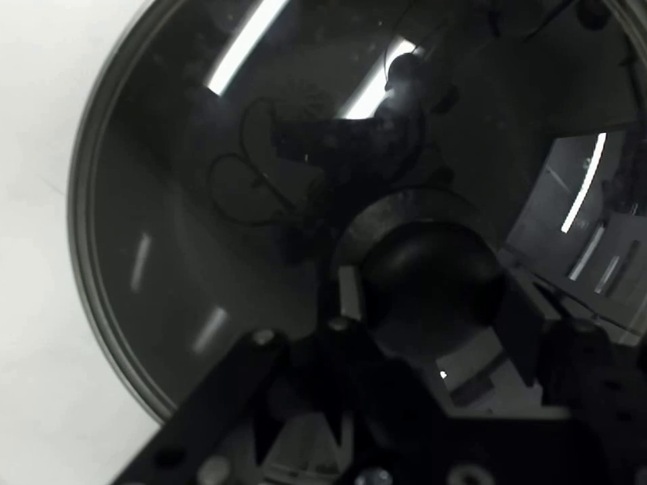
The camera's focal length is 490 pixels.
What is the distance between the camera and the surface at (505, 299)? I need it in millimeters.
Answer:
156 mm
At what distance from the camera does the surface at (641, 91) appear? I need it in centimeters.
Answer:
20.2 cm
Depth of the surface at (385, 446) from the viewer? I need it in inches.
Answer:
3.3 in
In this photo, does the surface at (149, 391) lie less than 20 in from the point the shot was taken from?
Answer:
yes
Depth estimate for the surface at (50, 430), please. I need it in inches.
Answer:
13.1 in
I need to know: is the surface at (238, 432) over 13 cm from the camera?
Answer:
no
